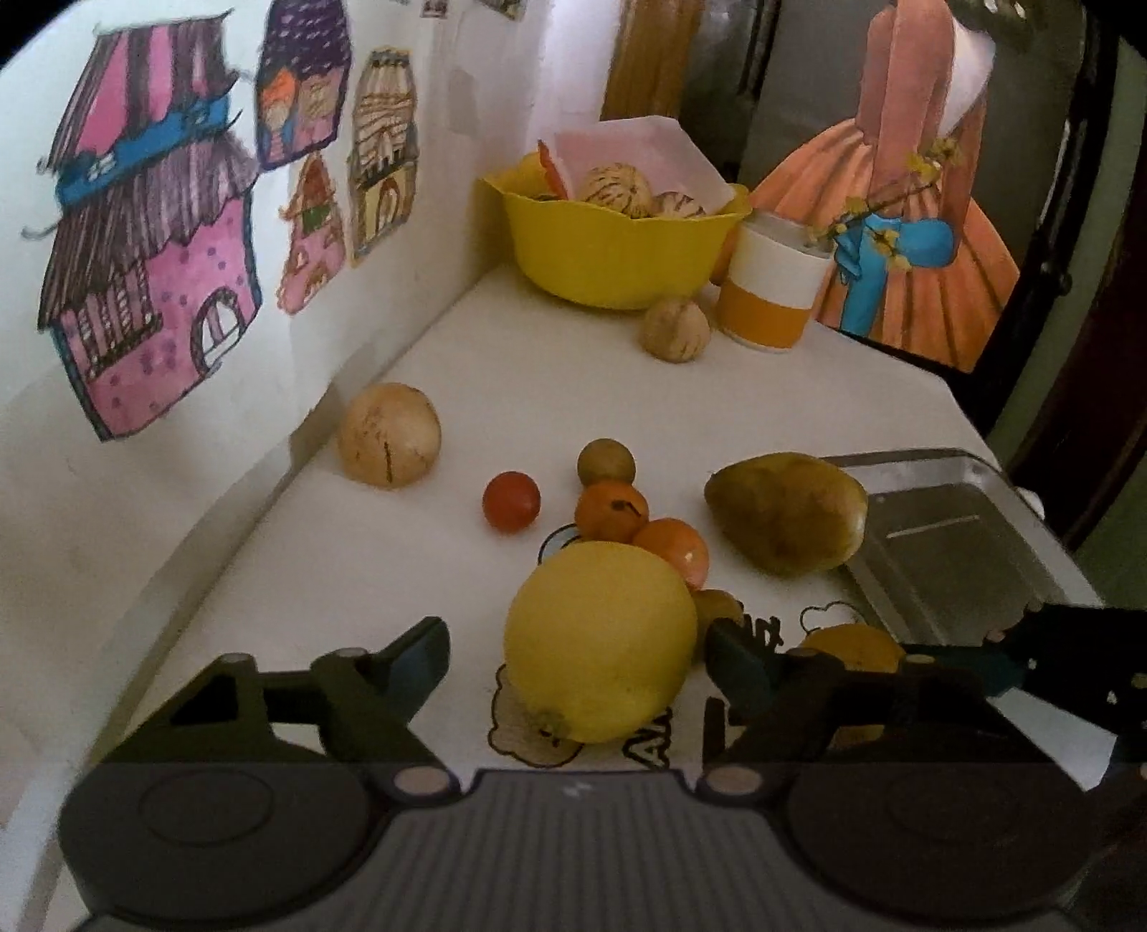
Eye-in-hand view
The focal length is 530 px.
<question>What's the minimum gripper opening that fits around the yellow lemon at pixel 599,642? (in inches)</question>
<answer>1.9</answer>
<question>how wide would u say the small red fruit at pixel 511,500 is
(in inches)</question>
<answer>0.9</answer>
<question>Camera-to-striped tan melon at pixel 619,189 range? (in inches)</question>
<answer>11.9</answer>
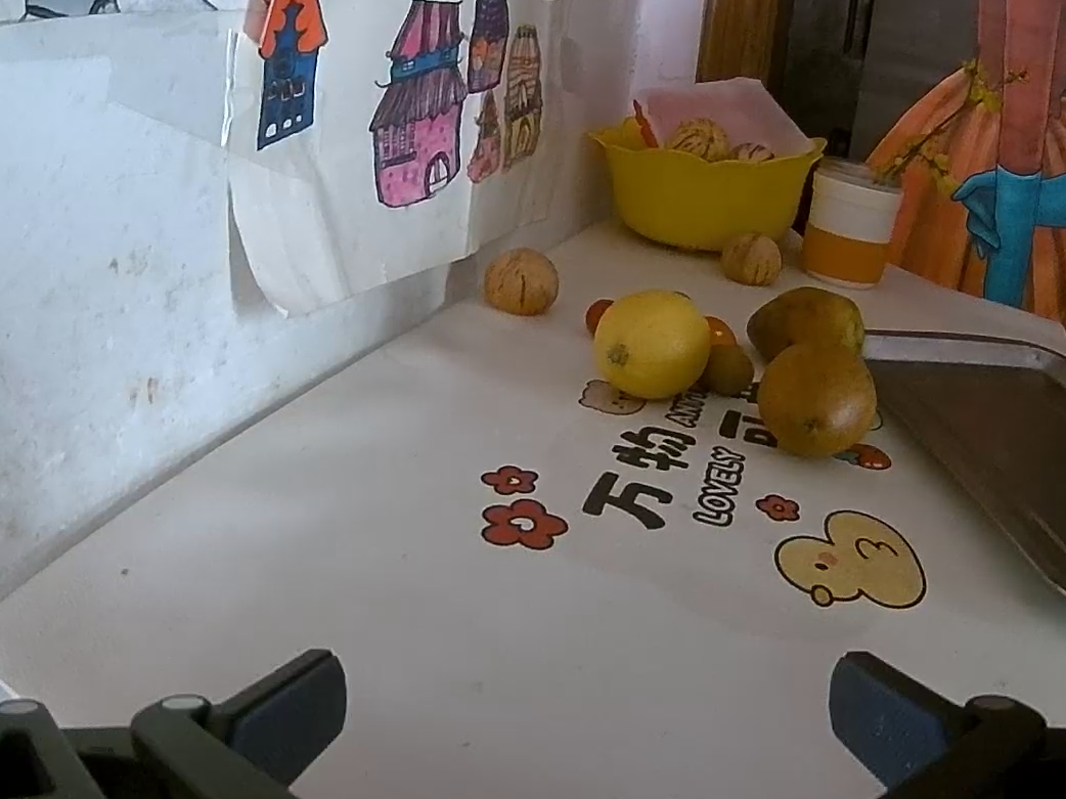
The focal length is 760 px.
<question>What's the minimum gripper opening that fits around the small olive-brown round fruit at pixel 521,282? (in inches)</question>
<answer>1.8</answer>
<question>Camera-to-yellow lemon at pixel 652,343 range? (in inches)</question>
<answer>13.8</answer>
